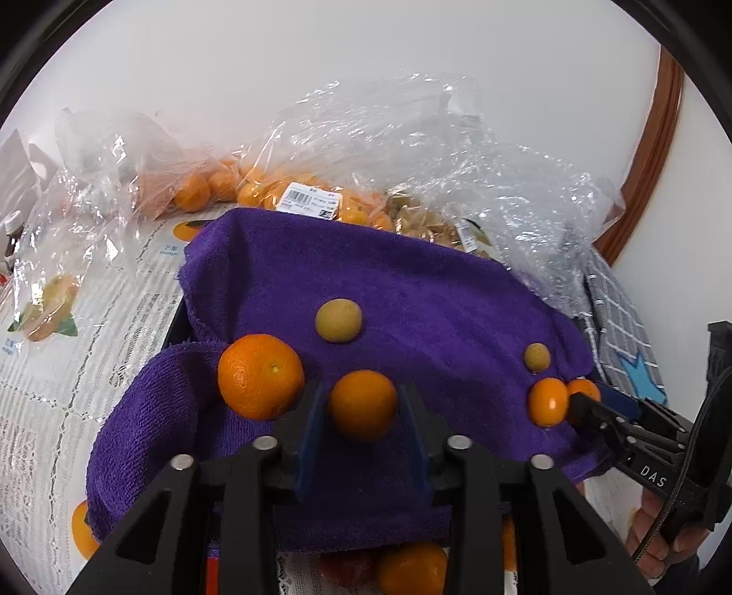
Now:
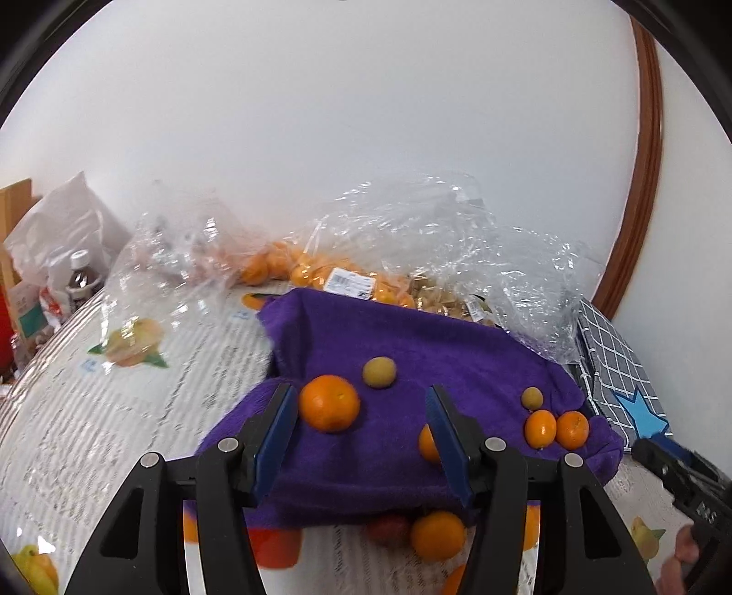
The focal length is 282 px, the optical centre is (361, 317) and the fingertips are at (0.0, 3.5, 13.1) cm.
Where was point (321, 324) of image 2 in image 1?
[265, 252]
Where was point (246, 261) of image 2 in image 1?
[176, 182]
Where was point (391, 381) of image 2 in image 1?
[355, 333]
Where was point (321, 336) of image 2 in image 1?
[264, 268]
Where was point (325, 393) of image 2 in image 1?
[251, 367]
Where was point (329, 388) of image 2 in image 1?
[257, 358]
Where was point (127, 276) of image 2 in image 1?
[39, 229]
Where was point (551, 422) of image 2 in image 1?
[561, 393]
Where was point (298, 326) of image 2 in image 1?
[228, 258]
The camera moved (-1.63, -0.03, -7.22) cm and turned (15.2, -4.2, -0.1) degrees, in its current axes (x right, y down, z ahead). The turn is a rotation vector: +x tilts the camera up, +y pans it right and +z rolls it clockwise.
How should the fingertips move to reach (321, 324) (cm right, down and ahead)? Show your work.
Same point in image 1: (265, 252)
Lens distortion: too large to triangulate
Depth by eye ≈ 27.8 cm
Right of the camera = (x - centre x) · depth / focal length = (321 - 361) · 27.8 / 282 = -3.9 cm
Down from the camera = (y - centre y) · depth / focal length = (324 - 317) · 27.8 / 282 = 0.7 cm
From the fingertips = (right, down, depth) - fingertips = (-3.9, 0.7, 27.8) - (0.0, 3.5, 13.1) = (-3.9, -2.8, 14.7) cm
Between the fingers? no
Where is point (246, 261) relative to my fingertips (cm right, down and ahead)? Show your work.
Same point in image 1: (176, 182)
Lens distortion: too large to triangulate
Depth by eye ≈ 30.8 cm
Right of the camera ≈ -13.6 cm
Down from the camera ≈ -6.6 cm
From the fingertips = (right, down, depth) - fingertips = (-13.6, -6.6, 30.8) - (0.0, 3.5, 13.1) = (-13.6, -10.1, 17.7) cm
Between the fingers? no
